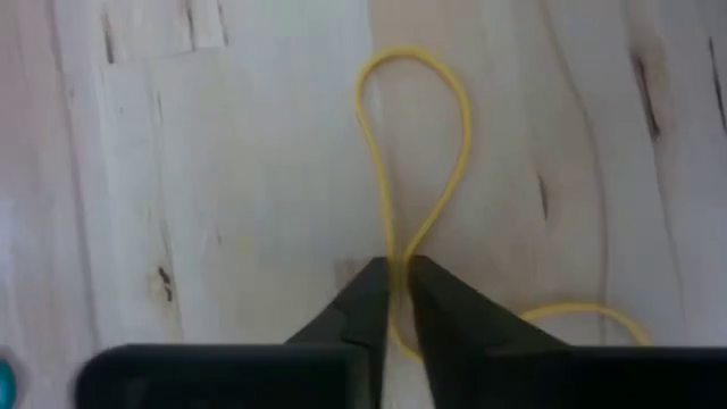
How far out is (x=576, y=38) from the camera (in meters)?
0.095

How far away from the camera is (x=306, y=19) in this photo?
0.097 meters

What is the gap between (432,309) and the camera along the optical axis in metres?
0.082

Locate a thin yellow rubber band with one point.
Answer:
[415,149]

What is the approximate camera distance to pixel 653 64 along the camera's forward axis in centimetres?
9.5

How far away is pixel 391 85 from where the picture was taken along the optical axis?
9.7cm

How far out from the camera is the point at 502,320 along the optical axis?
6.7 centimetres

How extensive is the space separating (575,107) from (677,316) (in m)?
0.059

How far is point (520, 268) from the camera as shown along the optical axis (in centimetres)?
9.3

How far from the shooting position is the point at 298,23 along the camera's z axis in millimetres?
97

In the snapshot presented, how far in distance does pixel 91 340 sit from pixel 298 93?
0.087 meters

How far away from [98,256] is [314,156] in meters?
0.064

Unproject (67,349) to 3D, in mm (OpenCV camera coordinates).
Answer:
(-82, 39, 100)

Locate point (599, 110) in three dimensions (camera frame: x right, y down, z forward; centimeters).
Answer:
(6.1, -2.5, 9.6)

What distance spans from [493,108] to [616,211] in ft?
0.133
